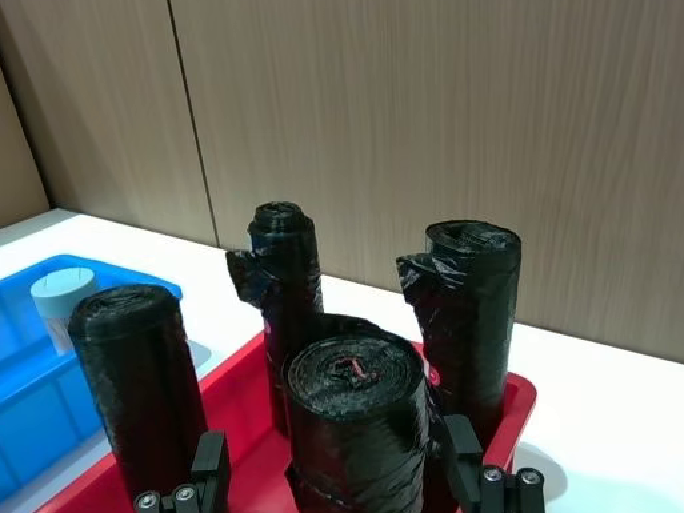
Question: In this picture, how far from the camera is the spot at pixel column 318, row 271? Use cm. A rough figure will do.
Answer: 31 cm from the camera.

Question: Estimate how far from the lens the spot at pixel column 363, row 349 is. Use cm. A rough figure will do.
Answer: Somewhere near 18 cm.

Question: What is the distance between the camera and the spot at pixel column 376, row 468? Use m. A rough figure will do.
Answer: Roughly 0.16 m.

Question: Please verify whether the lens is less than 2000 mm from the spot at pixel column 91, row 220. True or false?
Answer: true

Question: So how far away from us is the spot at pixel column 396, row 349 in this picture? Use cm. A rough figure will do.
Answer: The camera is 18 cm from the spot at pixel column 396, row 349.

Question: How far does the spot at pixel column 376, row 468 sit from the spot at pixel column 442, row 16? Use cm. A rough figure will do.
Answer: Estimated: 35 cm.

